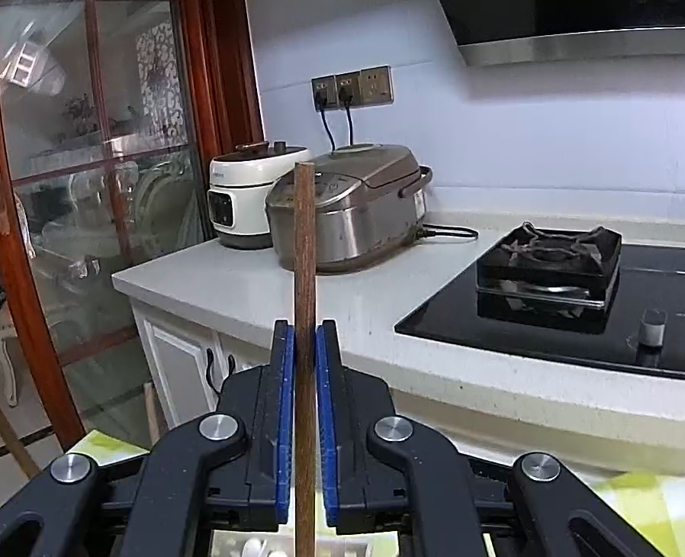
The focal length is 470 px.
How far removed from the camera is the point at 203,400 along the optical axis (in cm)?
100.6

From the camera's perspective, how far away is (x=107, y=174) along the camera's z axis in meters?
1.174

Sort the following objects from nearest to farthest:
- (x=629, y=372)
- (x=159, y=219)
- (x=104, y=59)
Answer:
1. (x=629, y=372)
2. (x=104, y=59)
3. (x=159, y=219)

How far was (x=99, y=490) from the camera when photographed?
0.065 metres

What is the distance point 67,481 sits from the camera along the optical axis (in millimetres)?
62

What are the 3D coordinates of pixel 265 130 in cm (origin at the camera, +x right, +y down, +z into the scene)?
(-23.8, -45.9, 140.0)

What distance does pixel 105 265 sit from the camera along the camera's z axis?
121.3cm

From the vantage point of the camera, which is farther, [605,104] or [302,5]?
[302,5]

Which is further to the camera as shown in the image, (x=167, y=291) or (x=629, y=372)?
(x=167, y=291)

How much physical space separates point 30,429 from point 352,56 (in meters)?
1.998

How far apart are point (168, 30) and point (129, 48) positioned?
0.157 metres

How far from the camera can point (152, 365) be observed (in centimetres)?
113.1

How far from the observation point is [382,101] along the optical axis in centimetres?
111.7

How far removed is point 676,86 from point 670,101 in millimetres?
34

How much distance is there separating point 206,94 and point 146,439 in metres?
1.128

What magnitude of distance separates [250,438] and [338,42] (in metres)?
1.233

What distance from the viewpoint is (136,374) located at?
52.87 inches

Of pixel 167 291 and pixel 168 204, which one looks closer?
pixel 167 291

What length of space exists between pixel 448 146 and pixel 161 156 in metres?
0.842

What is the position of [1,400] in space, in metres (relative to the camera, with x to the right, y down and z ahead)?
(-1.724, 0.695, 1.918)

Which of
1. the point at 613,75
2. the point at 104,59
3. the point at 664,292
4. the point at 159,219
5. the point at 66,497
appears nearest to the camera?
the point at 66,497

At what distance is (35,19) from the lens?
896mm

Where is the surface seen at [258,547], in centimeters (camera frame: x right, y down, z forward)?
(-5.1, 18.1, 27.4)
